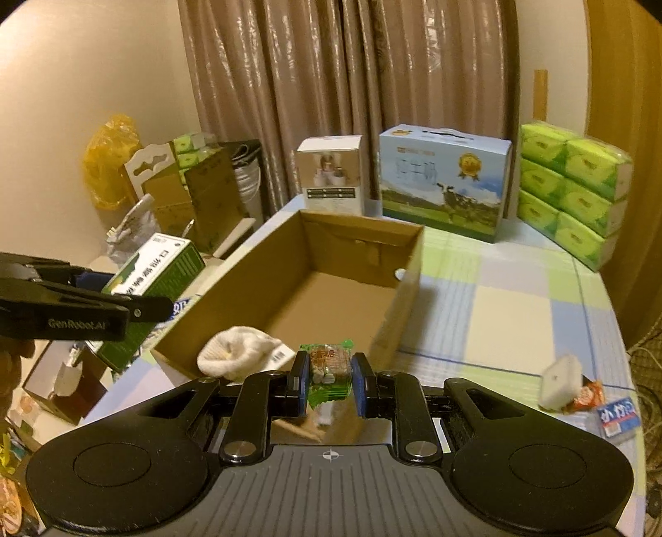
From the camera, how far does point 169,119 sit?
1.55m

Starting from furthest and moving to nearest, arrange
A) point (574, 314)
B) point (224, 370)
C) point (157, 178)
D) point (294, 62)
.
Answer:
point (294, 62) > point (157, 178) > point (574, 314) > point (224, 370)

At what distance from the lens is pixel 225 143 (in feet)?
5.43

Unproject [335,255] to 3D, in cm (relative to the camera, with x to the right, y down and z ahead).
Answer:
(1.1, -5.2, 53.5)

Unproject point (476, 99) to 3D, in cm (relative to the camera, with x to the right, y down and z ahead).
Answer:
(69.1, -87.4, 114.3)

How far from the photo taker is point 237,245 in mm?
1444

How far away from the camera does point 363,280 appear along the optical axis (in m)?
0.54

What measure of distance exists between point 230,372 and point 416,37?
1503mm

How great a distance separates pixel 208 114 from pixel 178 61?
17.94 inches

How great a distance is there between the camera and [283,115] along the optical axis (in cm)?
149.1

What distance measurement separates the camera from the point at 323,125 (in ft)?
4.85

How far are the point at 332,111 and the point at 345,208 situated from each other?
1028 mm

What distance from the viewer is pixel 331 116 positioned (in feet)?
4.70

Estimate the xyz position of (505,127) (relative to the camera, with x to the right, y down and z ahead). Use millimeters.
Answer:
(823, -739, 1140)

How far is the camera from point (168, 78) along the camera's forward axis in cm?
142.6

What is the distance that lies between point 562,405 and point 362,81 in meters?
1.48

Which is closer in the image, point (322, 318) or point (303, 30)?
point (322, 318)

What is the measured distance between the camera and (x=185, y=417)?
6.6cm

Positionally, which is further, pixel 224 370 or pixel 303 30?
pixel 303 30

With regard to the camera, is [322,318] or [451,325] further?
[322,318]

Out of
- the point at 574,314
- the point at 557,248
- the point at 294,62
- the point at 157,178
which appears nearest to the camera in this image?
the point at 574,314

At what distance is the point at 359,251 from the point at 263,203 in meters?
1.47

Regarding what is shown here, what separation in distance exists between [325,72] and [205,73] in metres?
0.83
